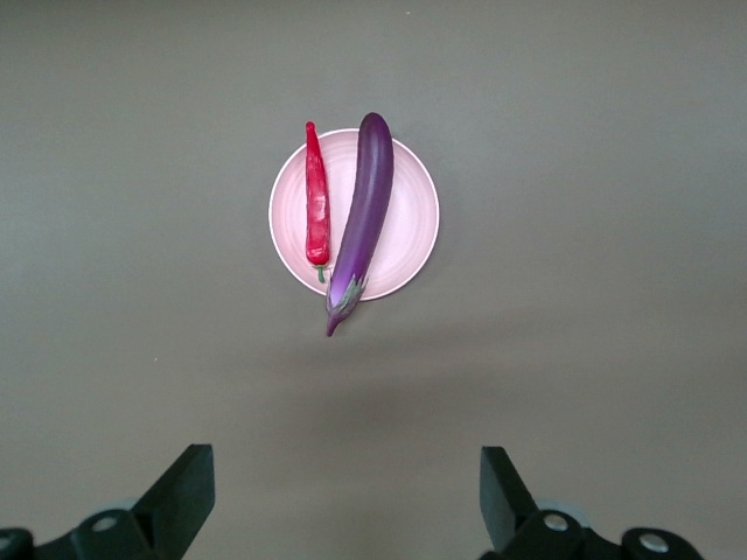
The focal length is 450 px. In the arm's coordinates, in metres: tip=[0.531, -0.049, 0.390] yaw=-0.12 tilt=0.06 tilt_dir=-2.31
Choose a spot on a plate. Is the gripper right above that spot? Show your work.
Plate: at (411, 224)
Where the gripper would land: (380, 293)
Gap right in the image: about 0.038 m
Gap up in the image: about 0.080 m
Image right, in the arm's axes = (cos(yaw), sin(yaw)) = (cos(-0.12), sin(-0.12)) = (0.993, -0.120)
Image up, in the arm's axes = (-sin(yaw), cos(yaw)) = (0.120, 0.993)
Move = gap right * image right + gap up * image up = 0.038 * (0.993, -0.120) + 0.080 * (0.120, 0.993) = (0.047, 0.075) m
Target = tip + move = (0.531, -0.049) + (0.047, 0.075) = (0.578, 0.026) m
Distance to move = sqrt(0.047^2 + 0.075^2) = 0.089 m
Lined up (within 0.02 m)? 0.089 >= 0.02, so no
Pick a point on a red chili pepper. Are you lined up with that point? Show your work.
Red chili pepper: at (318, 195)
Where the gripper would land: (380, 293)
Gap right in the image: about -0.069 m
Gap up in the image: about 0.115 m
Image right, in the arm's axes = (cos(yaw), sin(yaw)) = (cos(-0.12), sin(-0.12)) = (0.993, -0.120)
Image up, in the arm's axes = (-sin(yaw), cos(yaw)) = (0.120, 0.993)
Move = gap right * image right + gap up * image up = -0.069 * (0.993, -0.120) + 0.115 * (0.120, 0.993) = (-0.055, 0.122) m
Target = tip + move = (0.531, -0.049) + (-0.055, 0.122) = (0.476, 0.073) m
Distance to move = sqrt((-0.055)^2 + 0.122^2) = 0.134 m
Lined up (within 0.02 m)? 0.134 >= 0.02, so no
